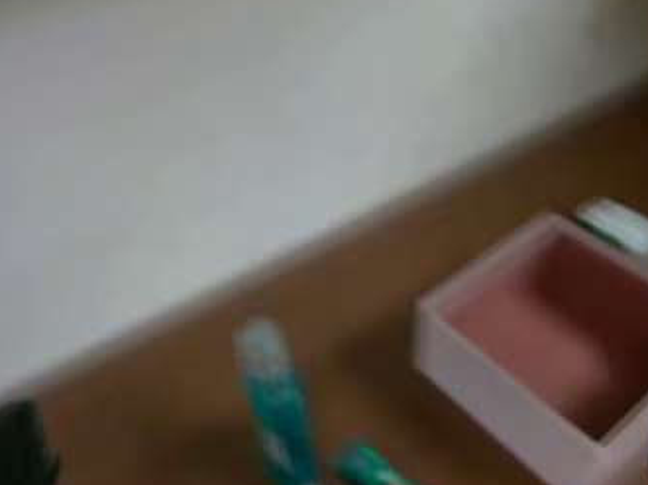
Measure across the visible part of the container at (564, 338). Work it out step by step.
Physical size ~ 21.6 cm
Opposite edges: (488, 431), (640, 264)
Apparent size = sqrt((640 - 488)**2 + (431 - 264)**2) = 226 px
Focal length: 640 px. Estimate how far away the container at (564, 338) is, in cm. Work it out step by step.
Depth = focal length * physical size / apparent size = 640 * 21.6 / 226 = 61.2 cm
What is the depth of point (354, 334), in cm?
67.2
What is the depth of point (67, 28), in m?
0.497
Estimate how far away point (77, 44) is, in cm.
50.7
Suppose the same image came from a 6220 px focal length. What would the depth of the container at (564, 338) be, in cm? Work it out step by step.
Depth = focal length * physical size / apparent size = 6220 * 21.6 / 226 = 594.5 cm
